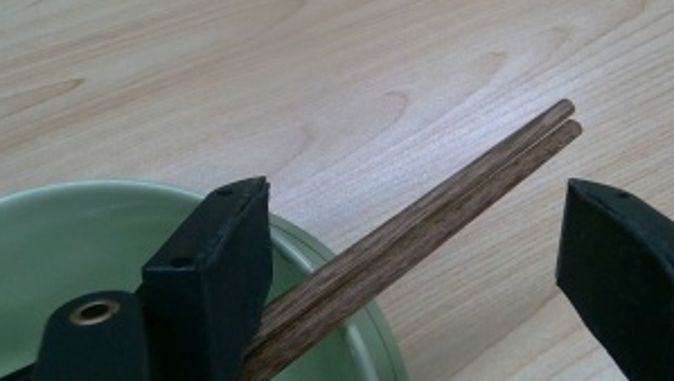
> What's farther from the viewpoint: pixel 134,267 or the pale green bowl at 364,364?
pixel 134,267
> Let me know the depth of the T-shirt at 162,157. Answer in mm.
T-shirt not found
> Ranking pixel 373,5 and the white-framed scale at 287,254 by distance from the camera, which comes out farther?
not found
